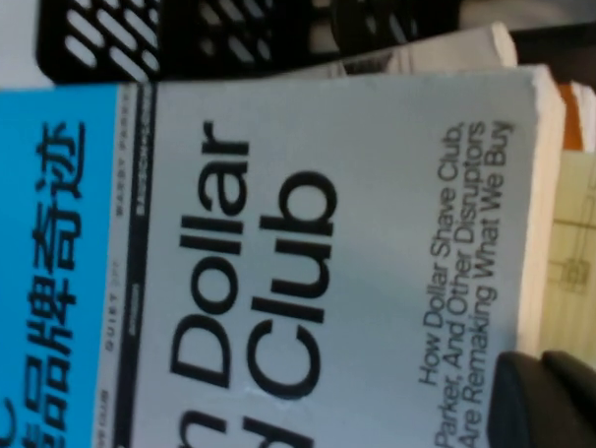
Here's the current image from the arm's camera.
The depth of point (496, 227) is 4.9 inches.
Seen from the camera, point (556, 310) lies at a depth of 5.4 inches.
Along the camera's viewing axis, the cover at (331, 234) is 5.7 inches out.
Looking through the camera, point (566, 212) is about 5.4 inches away.
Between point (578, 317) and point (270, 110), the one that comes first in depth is point (578, 317).
